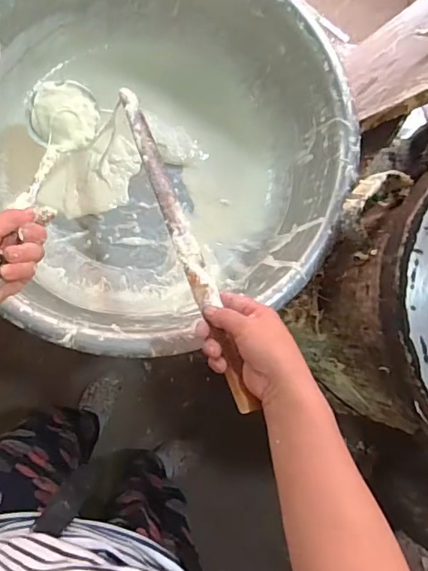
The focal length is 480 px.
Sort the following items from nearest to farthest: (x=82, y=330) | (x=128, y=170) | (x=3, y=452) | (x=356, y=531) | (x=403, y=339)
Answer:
(x=356, y=531) < (x=403, y=339) < (x=82, y=330) < (x=3, y=452) < (x=128, y=170)

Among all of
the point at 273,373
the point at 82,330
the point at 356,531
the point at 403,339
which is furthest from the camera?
the point at 82,330

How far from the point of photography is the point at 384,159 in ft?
4.81

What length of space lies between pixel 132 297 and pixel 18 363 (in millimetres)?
611

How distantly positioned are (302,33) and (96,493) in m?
1.12

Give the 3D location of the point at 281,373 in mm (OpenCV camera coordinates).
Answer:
(58, 77, 445)

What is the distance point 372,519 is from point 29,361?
3.310 ft

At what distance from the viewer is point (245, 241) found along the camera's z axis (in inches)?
31.14

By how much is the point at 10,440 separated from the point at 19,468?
9.1 cm

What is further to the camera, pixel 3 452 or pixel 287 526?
pixel 3 452

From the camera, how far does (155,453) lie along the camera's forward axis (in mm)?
1206

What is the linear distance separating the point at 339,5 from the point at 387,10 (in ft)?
0.53

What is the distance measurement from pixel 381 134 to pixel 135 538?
65.9 cm

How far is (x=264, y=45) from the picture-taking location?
76.2 cm

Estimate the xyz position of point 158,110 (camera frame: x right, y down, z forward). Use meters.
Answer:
(-0.105, -0.325, 0.859)

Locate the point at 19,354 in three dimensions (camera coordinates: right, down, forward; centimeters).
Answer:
(-50.8, 17.8, 120.2)

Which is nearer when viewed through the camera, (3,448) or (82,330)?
(82,330)

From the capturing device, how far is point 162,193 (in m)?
0.55

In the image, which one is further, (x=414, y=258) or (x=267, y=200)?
(x=267, y=200)

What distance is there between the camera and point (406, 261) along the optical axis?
0.51 m

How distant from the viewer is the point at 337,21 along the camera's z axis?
1.57 m

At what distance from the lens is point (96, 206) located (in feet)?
2.53

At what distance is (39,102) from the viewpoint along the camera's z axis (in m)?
0.58
